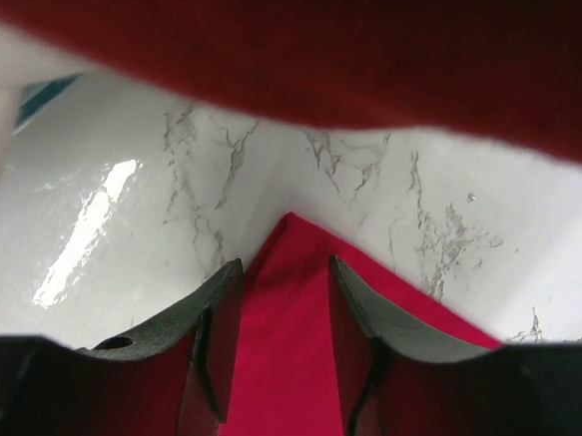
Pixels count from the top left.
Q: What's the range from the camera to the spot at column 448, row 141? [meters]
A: About 0.155 metres.
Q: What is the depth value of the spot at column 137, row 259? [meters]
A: About 0.145 metres.
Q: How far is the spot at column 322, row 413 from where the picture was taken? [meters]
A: About 0.177 metres.
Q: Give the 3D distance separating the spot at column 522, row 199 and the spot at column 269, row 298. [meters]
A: About 0.116 metres.
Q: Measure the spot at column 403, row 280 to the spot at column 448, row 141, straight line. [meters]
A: About 0.060 metres.
